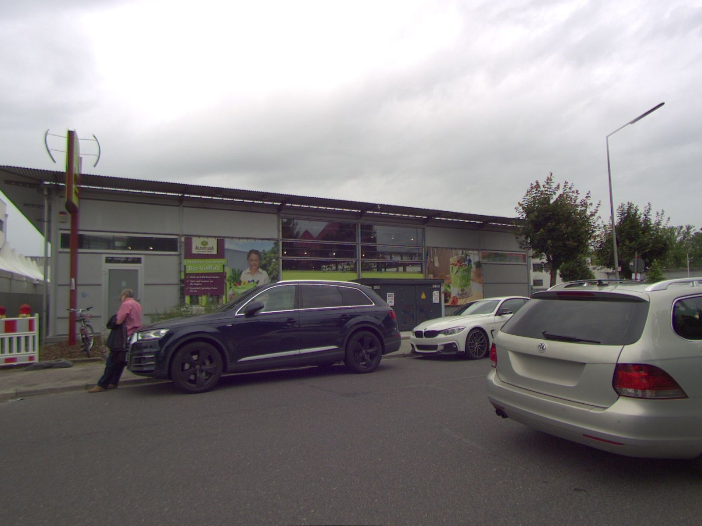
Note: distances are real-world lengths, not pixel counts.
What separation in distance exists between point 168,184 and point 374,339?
10257 millimetres

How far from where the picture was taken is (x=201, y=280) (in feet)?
51.2

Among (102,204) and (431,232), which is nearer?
(102,204)

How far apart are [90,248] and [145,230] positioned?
1739 mm

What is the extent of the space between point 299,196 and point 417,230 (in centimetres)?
709

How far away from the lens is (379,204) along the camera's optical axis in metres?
18.7

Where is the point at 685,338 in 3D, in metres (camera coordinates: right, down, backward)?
(2.48, 0.54, -3.28)

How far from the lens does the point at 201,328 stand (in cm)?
658

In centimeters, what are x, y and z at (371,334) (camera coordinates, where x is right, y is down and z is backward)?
(39, 130, -813)

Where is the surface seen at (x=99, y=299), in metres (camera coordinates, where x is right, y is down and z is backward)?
(-8.24, 1.14, -13.93)

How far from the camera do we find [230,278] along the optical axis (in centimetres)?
1615

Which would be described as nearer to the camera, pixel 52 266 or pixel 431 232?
pixel 52 266

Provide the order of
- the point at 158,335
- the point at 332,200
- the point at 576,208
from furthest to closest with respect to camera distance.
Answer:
the point at 576,208
the point at 332,200
the point at 158,335

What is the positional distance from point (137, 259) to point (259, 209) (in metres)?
4.80

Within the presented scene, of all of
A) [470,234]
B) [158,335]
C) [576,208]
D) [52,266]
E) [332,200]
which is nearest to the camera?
[158,335]

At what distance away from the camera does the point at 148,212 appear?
1488 centimetres

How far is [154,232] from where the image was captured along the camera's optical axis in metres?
14.9

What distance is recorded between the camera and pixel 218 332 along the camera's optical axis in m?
6.73

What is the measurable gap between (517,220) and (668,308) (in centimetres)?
1865

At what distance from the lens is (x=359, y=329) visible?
7.98 meters

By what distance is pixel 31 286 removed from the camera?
32.3m

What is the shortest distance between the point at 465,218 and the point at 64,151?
694 inches

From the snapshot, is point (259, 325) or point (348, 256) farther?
point (348, 256)
